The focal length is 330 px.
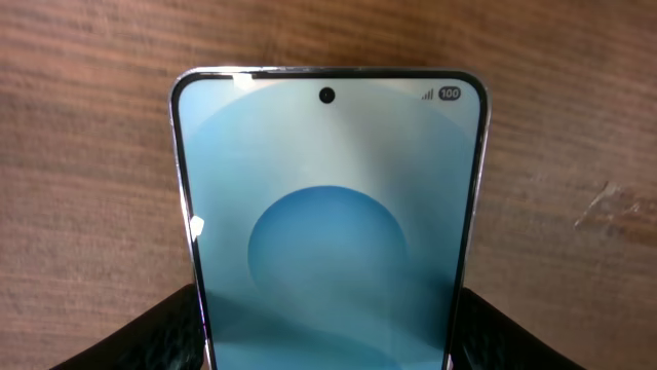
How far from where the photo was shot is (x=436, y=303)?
0.087 m

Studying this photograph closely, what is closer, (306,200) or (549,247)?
(306,200)

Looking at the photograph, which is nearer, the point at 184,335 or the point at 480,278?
the point at 184,335

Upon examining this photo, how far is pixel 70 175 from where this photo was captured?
0.272 ft

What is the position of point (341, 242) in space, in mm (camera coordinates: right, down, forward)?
(3, 13, 80)

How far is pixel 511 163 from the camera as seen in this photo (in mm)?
93

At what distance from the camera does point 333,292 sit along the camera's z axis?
0.279ft

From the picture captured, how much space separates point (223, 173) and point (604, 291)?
5.02 inches

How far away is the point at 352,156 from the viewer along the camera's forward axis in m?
0.073

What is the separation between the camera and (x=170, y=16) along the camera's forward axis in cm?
7.4

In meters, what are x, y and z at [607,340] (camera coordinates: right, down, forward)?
(0.100, 0.055, 0.118)

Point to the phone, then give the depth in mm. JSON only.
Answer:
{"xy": [329, 226], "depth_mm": 79}

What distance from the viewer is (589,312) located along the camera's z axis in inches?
4.45

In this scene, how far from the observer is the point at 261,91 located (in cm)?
6.9

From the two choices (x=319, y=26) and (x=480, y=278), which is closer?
(x=319, y=26)

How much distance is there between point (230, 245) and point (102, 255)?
41mm

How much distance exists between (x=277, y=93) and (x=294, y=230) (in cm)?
3.1

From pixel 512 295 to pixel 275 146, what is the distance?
9.1cm
